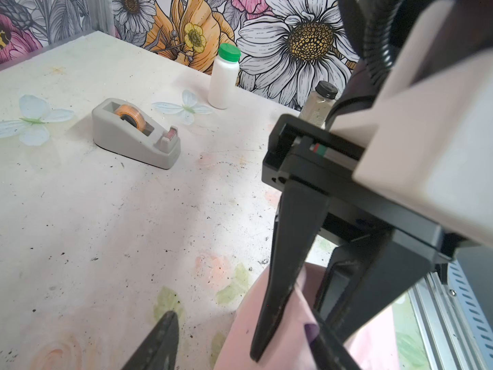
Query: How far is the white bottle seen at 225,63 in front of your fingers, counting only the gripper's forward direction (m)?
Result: roughly 0.424 m
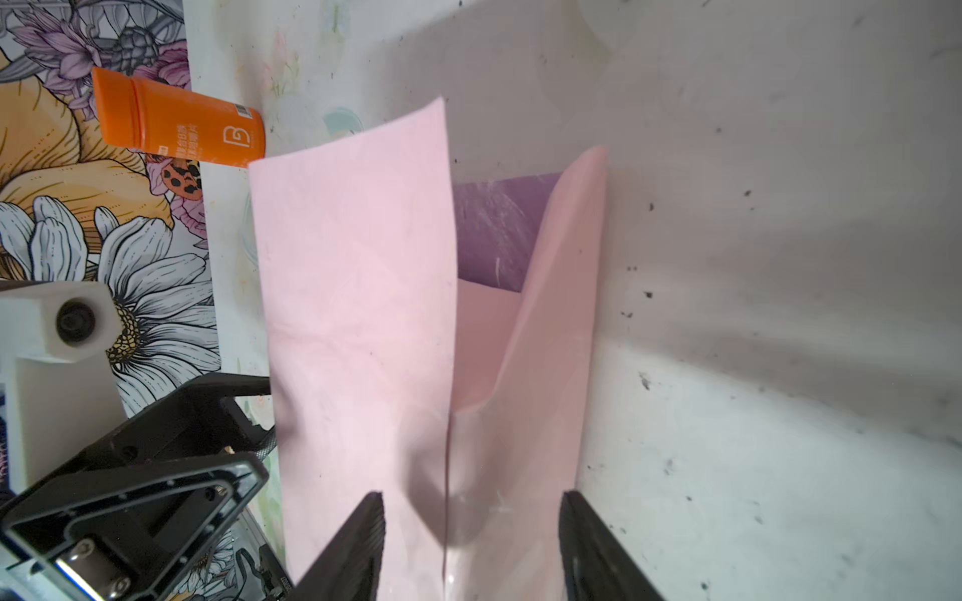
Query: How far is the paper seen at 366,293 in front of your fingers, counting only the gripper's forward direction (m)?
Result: roughly 0.029 m
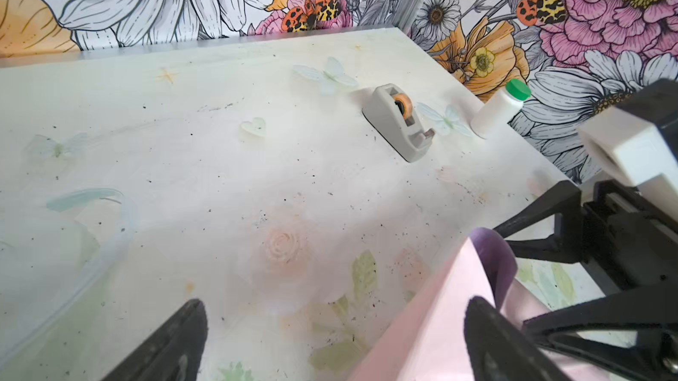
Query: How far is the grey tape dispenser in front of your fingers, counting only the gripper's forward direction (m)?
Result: roughly 0.361 m
